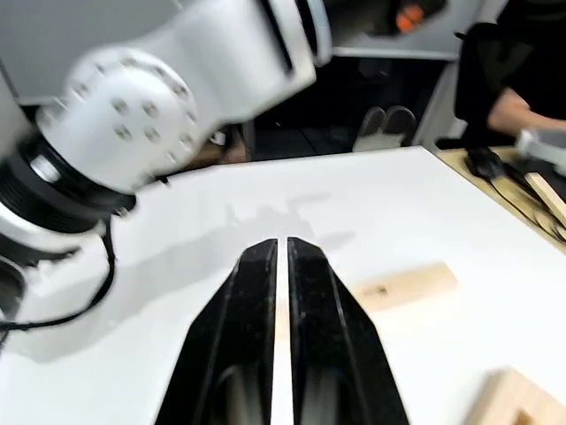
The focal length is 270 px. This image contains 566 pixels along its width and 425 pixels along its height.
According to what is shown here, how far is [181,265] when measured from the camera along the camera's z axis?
0.339m

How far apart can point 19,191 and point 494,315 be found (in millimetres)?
442

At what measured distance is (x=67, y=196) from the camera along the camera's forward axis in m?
0.157

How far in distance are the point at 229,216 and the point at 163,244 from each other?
102mm

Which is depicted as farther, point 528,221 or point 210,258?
point 528,221

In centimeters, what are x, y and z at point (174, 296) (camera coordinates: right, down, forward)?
(-12.3, 7.8, 30.7)

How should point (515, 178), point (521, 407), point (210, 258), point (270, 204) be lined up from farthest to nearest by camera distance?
point (515, 178) > point (270, 204) > point (210, 258) > point (521, 407)

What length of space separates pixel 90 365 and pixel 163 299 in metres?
0.084

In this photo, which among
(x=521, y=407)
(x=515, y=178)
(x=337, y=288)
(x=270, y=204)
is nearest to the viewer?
(x=337, y=288)

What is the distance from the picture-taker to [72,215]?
16.4 cm

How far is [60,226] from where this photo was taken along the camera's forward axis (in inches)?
6.46

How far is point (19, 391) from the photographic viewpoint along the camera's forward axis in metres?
0.228

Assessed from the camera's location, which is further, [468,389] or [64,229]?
[468,389]

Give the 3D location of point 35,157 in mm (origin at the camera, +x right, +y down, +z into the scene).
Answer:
(-138, -40, 150)

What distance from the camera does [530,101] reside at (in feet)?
2.704

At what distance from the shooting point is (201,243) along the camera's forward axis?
1.204 ft

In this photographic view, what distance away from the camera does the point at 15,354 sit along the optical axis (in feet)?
0.820

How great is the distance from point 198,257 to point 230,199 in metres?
0.127

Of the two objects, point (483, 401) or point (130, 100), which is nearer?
point (130, 100)

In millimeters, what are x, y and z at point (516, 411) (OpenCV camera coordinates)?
(194, 151, 217)

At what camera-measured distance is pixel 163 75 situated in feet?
0.445

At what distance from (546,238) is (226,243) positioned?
19.46 inches

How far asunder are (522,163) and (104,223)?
733 millimetres
